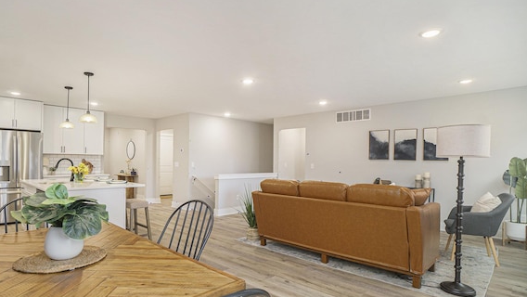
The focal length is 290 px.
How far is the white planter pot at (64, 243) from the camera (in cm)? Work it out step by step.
Opposite edges: (44, 243), (84, 243)
True size ≈ 18.1 cm
Apparent size = 84 - 44 = 40 px
Distance = focal length × true size / apparent size = 290 × 18.1 / 40 = 131.2 cm
